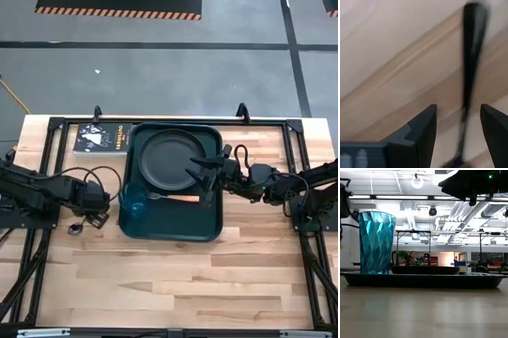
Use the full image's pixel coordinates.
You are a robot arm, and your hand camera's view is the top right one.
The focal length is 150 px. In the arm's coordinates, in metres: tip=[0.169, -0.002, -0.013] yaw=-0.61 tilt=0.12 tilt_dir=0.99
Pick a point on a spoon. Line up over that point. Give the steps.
Spoon: pixel (470, 61)
Where the gripper would land: (460, 108)
Gap right in the image ≈ 0.006 m
Gap up in the image ≈ 0.036 m
Image right, in the arm's axes = (cos(yaw), sin(yaw)) = (cos(-0.61), sin(-0.61)) = (0.820, -0.573)
Image up, in the arm's axes = (-sin(yaw), cos(yaw)) = (0.573, 0.820)
Move = gap right × image right + gap up × image up = 0.006 × (0.820, -0.573) + 0.036 × (0.573, 0.820) = (0.026, 0.026) m
New position = tip + move = (0.169, -0.002) + (0.026, 0.026) = (0.195, 0.024) m
Length of the move = √(0.026² + 0.026²) = 0.037 m
Lined up already (within 0.02 m)? 0.037 ≥ 0.02, so no
